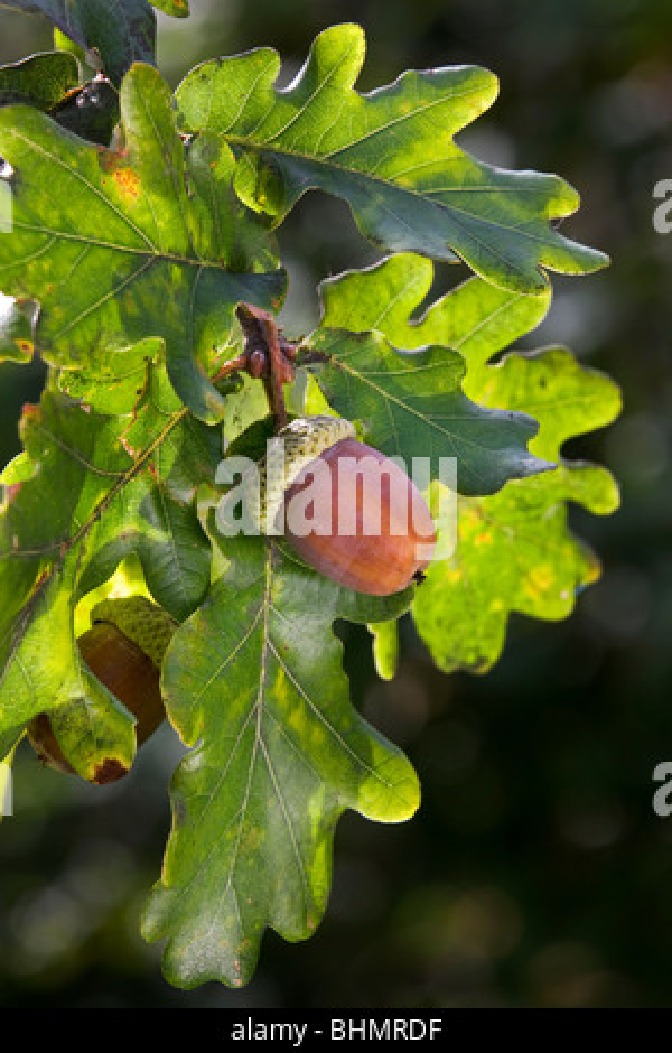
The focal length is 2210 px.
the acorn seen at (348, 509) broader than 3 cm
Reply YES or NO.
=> NO
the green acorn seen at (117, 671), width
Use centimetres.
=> 1.6 cm
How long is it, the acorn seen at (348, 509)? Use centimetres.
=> 2.9 cm
